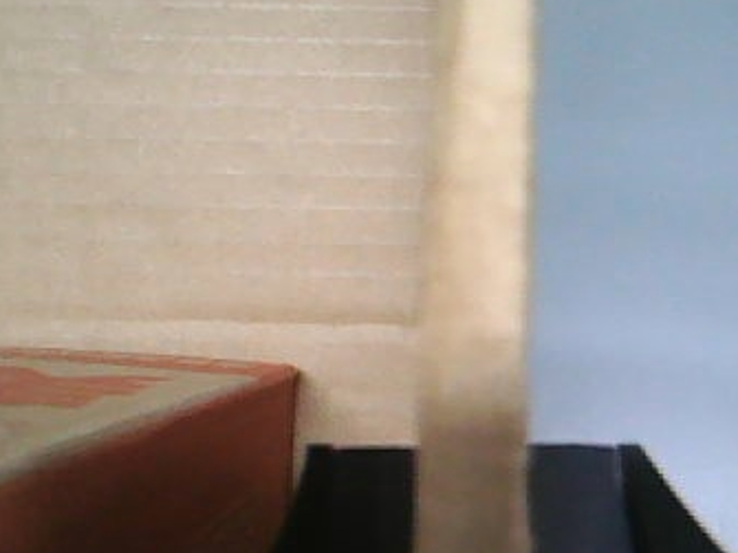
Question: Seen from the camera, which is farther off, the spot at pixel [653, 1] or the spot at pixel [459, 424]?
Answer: the spot at pixel [653, 1]

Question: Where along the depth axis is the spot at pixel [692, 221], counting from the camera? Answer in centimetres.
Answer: around 119.3 cm

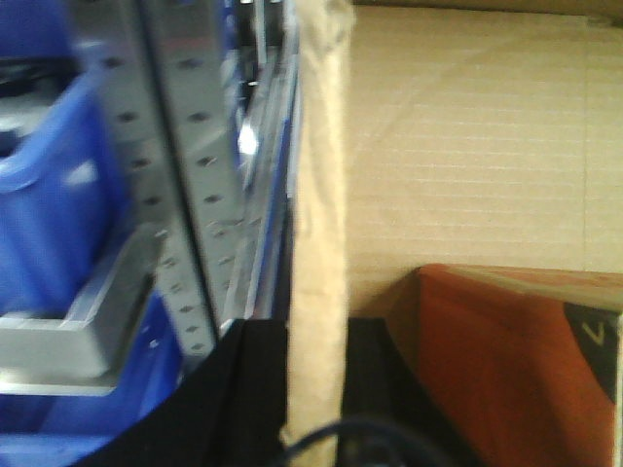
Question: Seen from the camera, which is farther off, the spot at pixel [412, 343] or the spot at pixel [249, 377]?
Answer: the spot at pixel [412, 343]

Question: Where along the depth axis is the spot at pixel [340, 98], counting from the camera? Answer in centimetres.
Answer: around 7.4 cm

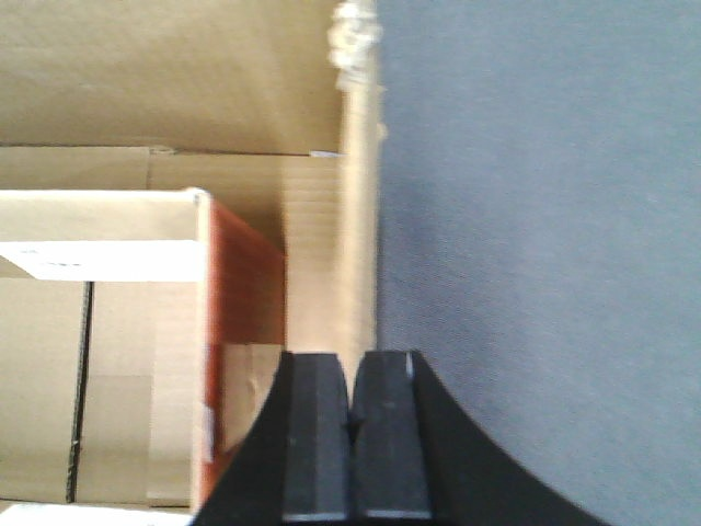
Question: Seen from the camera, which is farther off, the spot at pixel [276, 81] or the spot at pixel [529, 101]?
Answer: the spot at pixel [529, 101]

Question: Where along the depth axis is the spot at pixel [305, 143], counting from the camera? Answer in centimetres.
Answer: around 33.0 cm

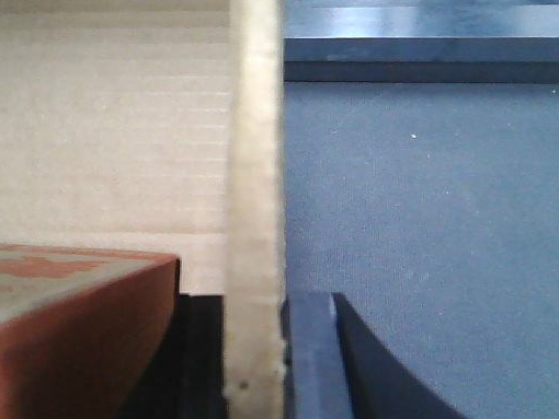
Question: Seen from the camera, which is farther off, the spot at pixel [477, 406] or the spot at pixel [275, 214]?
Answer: the spot at pixel [477, 406]

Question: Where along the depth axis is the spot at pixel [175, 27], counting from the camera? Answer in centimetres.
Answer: around 26.6 cm

